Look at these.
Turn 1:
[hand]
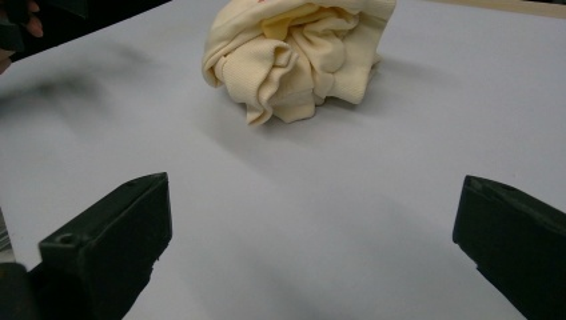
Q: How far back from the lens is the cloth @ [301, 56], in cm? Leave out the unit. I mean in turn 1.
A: 21.8
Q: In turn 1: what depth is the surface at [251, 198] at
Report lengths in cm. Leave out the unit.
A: 20.2
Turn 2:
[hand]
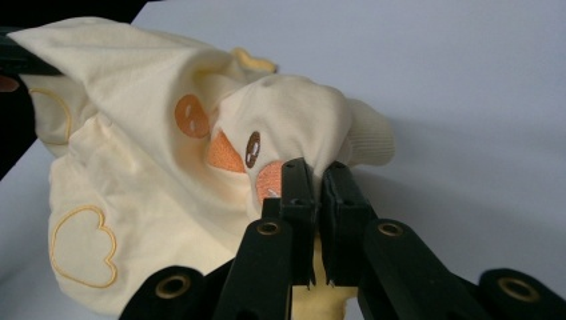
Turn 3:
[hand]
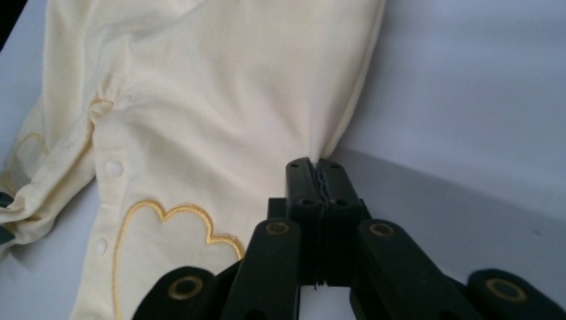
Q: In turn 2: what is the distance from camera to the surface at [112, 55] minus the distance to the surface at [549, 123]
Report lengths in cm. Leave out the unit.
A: 2.3
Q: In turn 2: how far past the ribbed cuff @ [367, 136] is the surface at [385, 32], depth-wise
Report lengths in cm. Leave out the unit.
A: 11.2
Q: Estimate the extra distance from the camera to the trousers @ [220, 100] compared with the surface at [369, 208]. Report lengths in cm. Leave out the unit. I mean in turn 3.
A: 3.9
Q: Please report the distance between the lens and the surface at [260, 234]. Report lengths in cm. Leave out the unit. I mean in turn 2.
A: 6.8
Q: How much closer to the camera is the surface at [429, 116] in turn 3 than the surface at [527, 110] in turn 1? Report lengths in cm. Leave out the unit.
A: 10.8
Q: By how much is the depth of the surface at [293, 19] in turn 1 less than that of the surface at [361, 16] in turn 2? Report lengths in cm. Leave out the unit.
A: 4.8
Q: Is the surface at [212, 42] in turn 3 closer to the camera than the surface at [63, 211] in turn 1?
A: yes
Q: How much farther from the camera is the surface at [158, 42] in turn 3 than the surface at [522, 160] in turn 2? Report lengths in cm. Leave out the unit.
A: 3.9
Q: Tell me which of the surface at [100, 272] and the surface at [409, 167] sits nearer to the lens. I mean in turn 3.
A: surface at [409, 167]
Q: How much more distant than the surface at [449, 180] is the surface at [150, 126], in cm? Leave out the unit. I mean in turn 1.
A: 9.4
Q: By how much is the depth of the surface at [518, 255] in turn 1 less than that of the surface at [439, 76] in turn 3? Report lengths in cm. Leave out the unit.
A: 4.5
